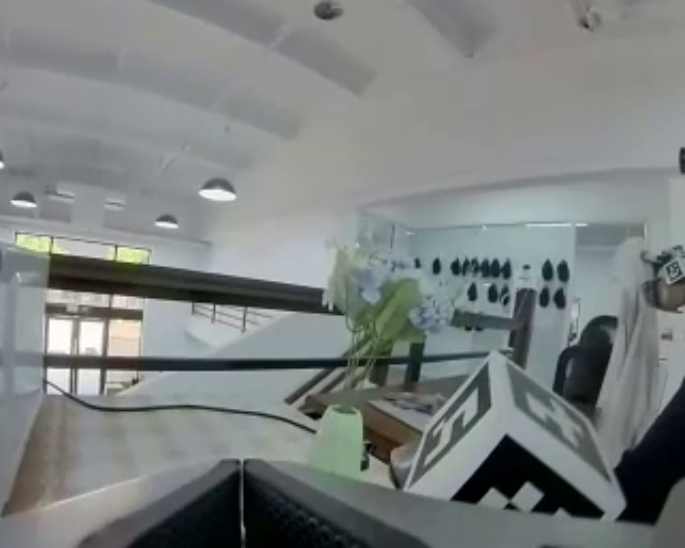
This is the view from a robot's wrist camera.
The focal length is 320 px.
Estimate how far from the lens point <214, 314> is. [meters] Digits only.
5.68
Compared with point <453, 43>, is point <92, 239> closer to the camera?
Nope.
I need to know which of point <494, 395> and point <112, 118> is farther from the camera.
point <112, 118>
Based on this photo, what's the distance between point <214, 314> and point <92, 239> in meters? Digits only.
2.68
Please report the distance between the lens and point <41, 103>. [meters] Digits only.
2.70
